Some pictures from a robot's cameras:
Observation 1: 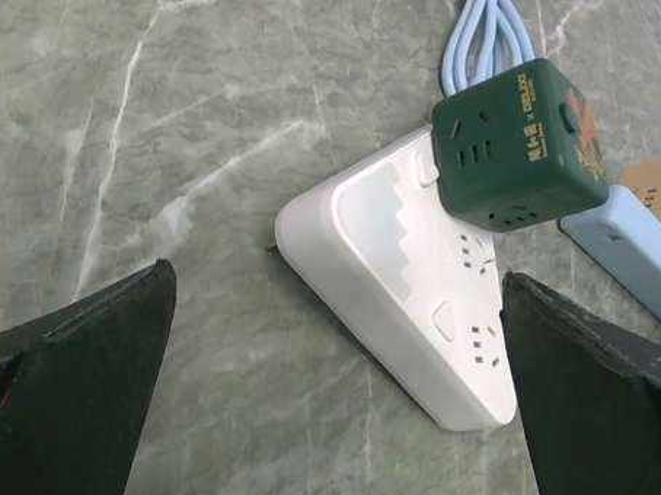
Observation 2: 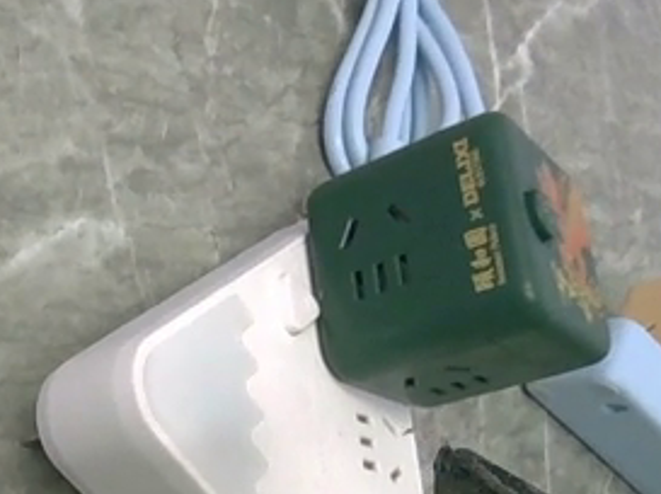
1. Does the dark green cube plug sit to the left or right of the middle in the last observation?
right
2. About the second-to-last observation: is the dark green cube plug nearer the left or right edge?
right
